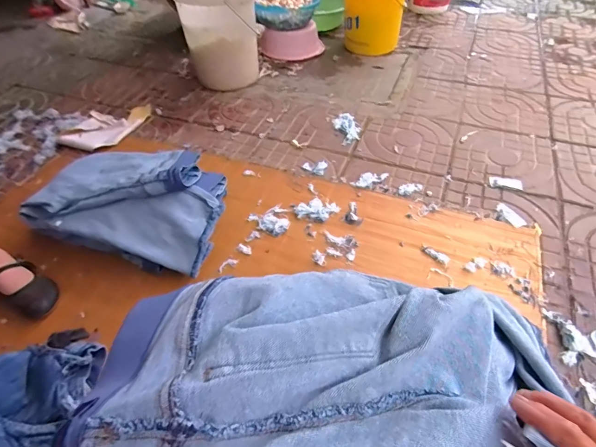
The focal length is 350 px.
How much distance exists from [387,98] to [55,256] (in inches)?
51.59

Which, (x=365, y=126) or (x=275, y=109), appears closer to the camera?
(x=365, y=126)

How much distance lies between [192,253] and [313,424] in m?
0.662

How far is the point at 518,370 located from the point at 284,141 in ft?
3.571

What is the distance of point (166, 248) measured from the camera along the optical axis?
0.846 metres

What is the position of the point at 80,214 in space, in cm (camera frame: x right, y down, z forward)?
(-55.6, -2.2, 92.5)

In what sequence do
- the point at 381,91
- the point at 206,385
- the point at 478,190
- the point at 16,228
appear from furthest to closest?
1. the point at 381,91
2. the point at 16,228
3. the point at 478,190
4. the point at 206,385

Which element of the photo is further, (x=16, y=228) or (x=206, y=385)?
(x=16, y=228)

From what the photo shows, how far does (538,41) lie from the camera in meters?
1.715

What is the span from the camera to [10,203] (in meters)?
1.232

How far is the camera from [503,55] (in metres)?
1.629

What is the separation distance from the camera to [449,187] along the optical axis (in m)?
1.017

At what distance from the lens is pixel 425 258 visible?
2.762ft

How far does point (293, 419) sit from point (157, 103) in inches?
65.03

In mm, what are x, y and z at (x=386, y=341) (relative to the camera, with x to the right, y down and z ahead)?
(70, 92, 266)

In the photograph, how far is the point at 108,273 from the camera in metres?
1.008

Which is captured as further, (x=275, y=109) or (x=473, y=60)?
(x=473, y=60)

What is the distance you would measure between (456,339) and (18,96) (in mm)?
2818

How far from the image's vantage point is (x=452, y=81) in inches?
58.41

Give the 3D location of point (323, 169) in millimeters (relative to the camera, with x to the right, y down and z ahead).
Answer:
(86, -175, 1121)

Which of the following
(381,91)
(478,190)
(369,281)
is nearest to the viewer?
(369,281)

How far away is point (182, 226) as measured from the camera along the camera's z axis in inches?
34.27

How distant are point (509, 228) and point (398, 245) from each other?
30.6 cm
